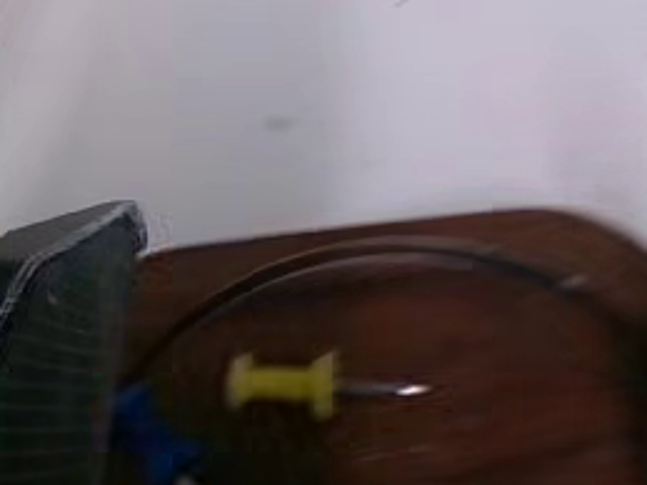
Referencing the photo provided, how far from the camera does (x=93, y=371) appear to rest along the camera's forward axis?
8.5 cm

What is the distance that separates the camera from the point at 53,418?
0.246 feet

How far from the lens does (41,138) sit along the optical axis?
0.540ft

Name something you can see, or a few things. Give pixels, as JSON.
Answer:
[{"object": "yellow pin", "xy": [288, 378]}, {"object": "blue pin", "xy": [163, 453]}]

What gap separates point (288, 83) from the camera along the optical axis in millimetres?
181

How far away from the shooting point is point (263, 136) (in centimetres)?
17.3
